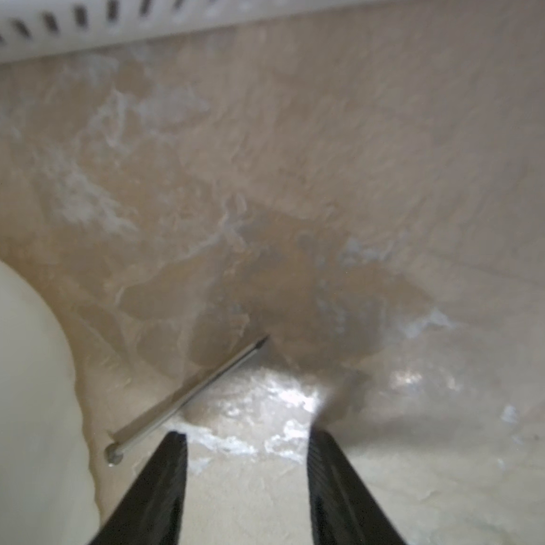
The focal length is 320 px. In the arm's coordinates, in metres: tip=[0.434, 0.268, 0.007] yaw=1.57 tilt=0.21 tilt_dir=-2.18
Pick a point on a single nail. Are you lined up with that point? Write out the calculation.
Single nail: at (186, 396)
Spot straight below the gripper: (252, 431)
Error right in the image ≈ -0.021 m
Error up in the image ≈ 0.009 m
Image right, in the arm's axes = (cos(yaw), sin(yaw)) = (cos(1.57), sin(1.57)) = (0.001, 1.000)
Image up, in the arm's axes = (-sin(yaw), cos(yaw)) = (-1.000, 0.001)
Move = error right × image right + error up × image up = -0.021 × (0.001, 1.000) + 0.009 × (-1.000, 0.001) = (-0.009, -0.021) m
Target = tip + move = (0.434, 0.268) + (-0.009, -0.021) = (0.425, 0.247) m
Length of the move = √((-0.009)² + (-0.021)²) = 0.023 m
Lined up (within 0.02 m)? 0.023 ≥ 0.02, so no
